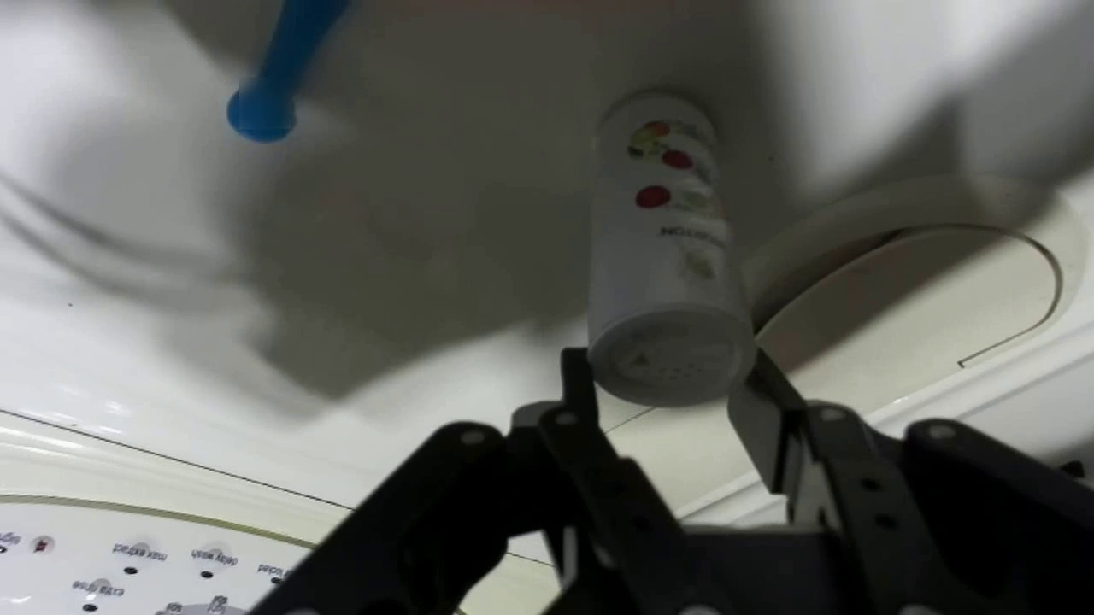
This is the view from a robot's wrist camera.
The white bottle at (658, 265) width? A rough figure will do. Around 4 centimeters across.
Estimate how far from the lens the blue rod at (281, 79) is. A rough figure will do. Looks like 18 centimeters.
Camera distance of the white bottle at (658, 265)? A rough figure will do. It's about 15 centimeters away.
